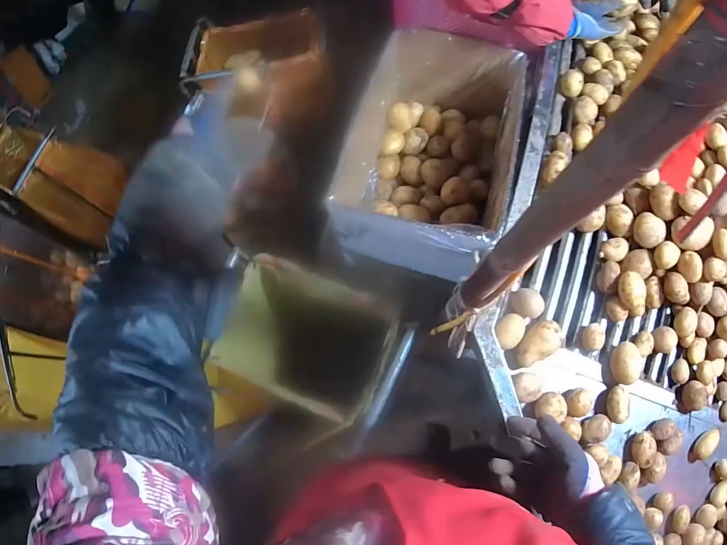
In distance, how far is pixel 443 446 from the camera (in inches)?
47.15

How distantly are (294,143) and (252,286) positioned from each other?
1.097 feet

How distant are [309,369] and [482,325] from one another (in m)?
0.849

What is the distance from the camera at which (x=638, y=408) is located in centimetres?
49.7

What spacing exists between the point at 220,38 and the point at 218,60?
0.195ft

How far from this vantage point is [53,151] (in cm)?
84.0

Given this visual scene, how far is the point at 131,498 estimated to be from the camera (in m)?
0.168

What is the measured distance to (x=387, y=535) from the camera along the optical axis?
8.09 inches

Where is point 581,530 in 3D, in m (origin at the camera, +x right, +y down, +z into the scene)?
(0.223, 0.252, 0.306)

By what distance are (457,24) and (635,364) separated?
642 mm

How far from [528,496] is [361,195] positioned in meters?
0.571

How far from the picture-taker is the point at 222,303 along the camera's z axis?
1.211ft

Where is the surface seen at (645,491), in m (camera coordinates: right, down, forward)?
(0.462, 0.343, 0.474)

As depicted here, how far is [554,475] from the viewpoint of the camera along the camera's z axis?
0.362 m

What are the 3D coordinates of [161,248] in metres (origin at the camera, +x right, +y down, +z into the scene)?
(-0.162, -0.021, 0.303)

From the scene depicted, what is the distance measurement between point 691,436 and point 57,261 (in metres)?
1.740

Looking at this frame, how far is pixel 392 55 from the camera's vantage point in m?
0.674

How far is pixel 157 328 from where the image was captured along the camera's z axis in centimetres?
27.6
